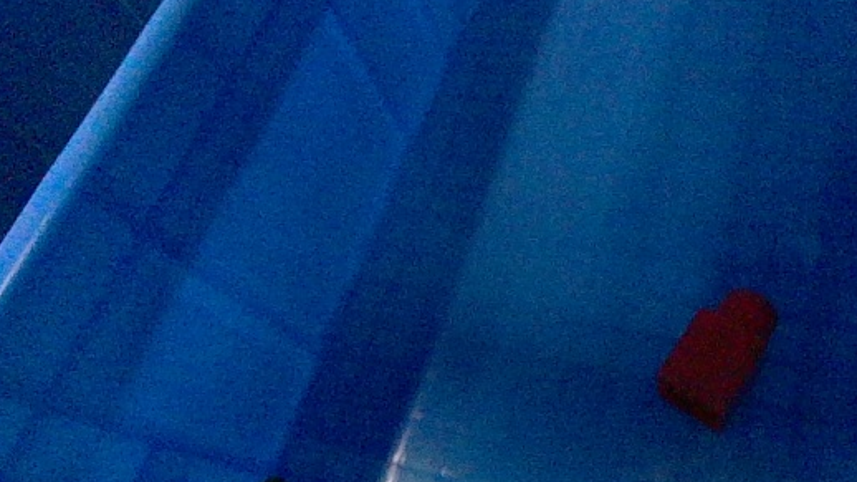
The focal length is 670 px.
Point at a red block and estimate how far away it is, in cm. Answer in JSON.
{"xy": [710, 368], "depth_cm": 27.1}
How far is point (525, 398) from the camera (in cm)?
31.3
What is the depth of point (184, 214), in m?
0.248
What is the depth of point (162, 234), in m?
0.240
